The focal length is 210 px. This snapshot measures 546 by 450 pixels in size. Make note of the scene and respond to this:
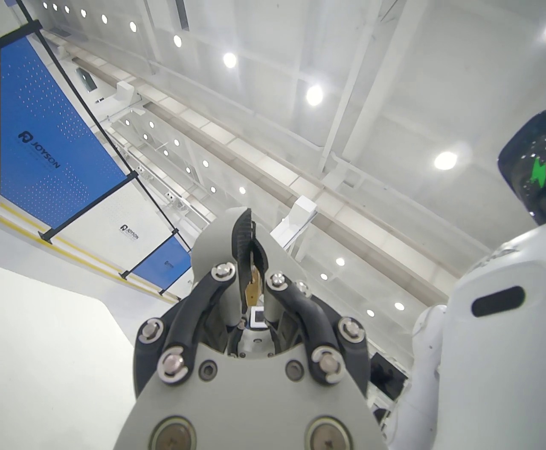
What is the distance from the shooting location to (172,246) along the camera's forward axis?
3727 mm

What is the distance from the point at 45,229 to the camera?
192.7 cm

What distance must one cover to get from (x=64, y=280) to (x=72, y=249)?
756mm

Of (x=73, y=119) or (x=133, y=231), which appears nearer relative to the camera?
(x=73, y=119)

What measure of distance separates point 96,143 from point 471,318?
2593mm

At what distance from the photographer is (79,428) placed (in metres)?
0.27

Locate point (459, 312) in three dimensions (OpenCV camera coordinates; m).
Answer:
(0.256, 0.108, 0.241)

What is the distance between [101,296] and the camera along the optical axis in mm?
2104

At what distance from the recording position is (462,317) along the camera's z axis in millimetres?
234

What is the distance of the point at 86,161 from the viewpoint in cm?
188.3

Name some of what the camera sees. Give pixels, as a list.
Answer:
- key [253, 285]
- girdered ceiling [384, 63]

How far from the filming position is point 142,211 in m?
2.75

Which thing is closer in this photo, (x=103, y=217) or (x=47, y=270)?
(x=47, y=270)

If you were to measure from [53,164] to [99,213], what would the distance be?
0.73 metres

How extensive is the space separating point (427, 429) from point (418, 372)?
0.307 feet

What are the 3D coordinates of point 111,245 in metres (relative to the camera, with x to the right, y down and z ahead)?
(-1.986, 0.248, 2.703)

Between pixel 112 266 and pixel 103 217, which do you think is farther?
pixel 112 266

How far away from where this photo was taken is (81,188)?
198.8cm
